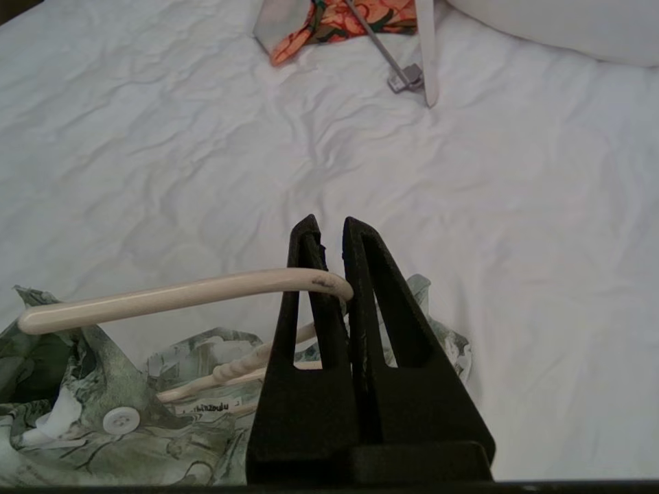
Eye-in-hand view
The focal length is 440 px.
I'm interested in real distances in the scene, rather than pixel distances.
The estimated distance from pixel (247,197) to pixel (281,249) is 0.085 m.
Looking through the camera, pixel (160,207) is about 0.528 m away.
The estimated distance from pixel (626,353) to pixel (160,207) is 0.532 m.
